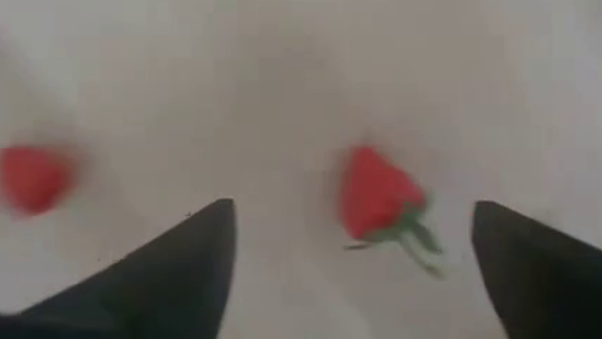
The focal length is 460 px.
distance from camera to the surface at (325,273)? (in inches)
Depth: 7.2 inches.
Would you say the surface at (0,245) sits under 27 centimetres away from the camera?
Yes
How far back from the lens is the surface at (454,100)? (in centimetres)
I'd say 17.2 centimetres.
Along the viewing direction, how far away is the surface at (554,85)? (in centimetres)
Its depth is about 17.3 centimetres.
